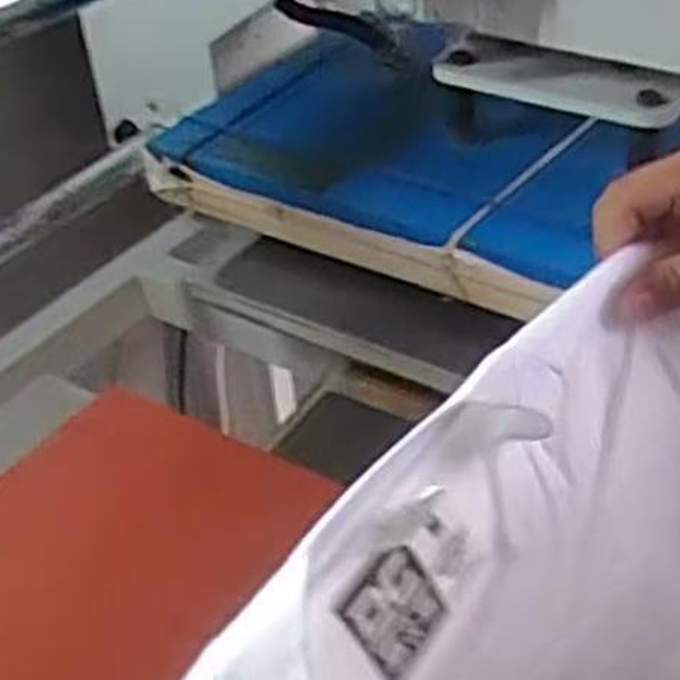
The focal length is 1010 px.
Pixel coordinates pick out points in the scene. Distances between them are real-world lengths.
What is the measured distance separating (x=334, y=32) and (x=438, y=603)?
63.9cm

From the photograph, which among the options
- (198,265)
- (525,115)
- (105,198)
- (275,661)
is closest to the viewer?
(275,661)

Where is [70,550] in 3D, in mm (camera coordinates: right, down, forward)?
(-166, 130, 646)

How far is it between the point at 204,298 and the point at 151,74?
0.212 metres

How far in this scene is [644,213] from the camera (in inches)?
17.37

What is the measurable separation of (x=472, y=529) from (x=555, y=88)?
43.8 centimetres

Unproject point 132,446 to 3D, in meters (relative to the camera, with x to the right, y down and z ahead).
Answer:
(-0.138, 0.070, 0.688)

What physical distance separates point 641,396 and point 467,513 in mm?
116

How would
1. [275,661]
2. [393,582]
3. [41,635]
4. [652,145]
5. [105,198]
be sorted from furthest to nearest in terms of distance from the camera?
[105,198]
[652,145]
[41,635]
[393,582]
[275,661]

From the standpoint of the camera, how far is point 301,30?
0.928m

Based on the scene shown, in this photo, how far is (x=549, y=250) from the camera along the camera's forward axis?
2.224 ft

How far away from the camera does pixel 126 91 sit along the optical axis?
0.957 meters

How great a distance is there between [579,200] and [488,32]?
13.5 centimetres

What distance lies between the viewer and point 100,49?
2.824 feet

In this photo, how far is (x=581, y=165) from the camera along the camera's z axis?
74.2cm

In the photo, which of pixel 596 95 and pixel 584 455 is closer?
pixel 584 455

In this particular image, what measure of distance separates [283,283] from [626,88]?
0.326m

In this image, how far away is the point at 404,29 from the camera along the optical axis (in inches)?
28.63

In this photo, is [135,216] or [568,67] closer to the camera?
[568,67]

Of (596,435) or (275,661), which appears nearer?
(275,661)

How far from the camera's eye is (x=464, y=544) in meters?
0.358

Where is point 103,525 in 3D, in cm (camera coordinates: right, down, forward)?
(-14.9, 11.7, 66.0)

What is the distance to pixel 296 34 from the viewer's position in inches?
37.06
